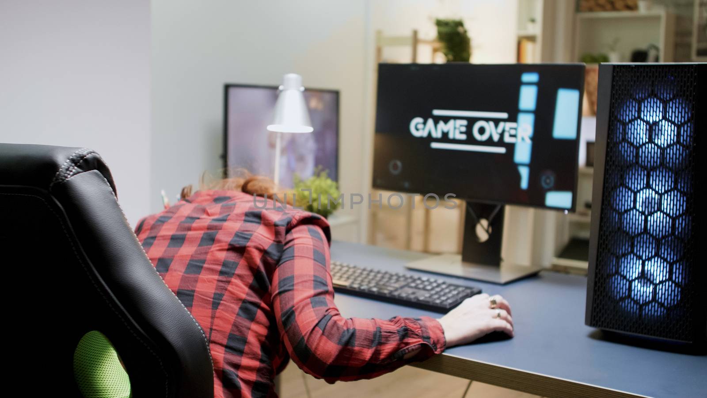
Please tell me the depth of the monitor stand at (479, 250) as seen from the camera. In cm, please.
~268.0 centimetres.
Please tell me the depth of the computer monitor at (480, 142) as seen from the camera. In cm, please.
~265.3 centimetres.
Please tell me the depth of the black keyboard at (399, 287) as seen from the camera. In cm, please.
~238.1 centimetres.
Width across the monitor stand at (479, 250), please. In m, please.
~0.244 metres.
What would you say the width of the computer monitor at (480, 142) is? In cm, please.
~53.5 centimetres.
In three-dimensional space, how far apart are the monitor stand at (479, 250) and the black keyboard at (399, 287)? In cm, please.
~37.4 centimetres.
